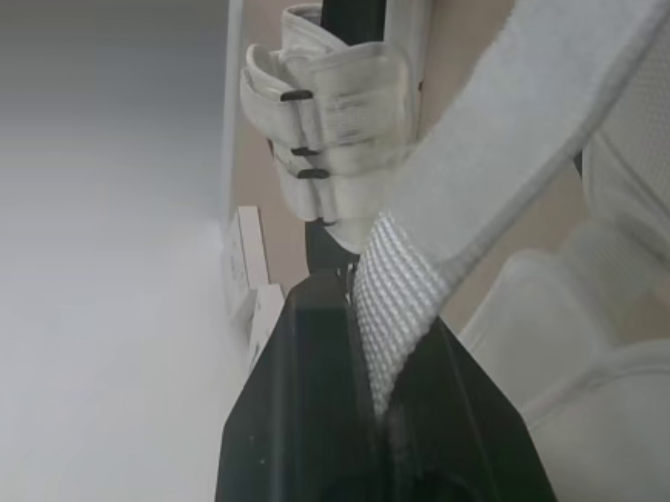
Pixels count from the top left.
[request] Not the pixel distance, the real one: how far is pixel 452,257 from pixel 464,396?
[reply] ~0.6 inches
[request] How far back from the lens is pixel 333,83?
[reply] The depth is 10.7 inches.
[request] What's the distance to pixel 344,193 from the camera position?
[reply] 11.5 inches or so.
[request] Camera-to-pixel 396,445 range?
[reply] Its depth is about 2.4 inches.
[request] closer to camera: pixel 464,396 or pixel 239,234?
[reply] I'd say pixel 464,396.
[request] Tell me how far into the scene pixel 351,290 sits, measured from the camera.
[reply] About 2.9 inches.
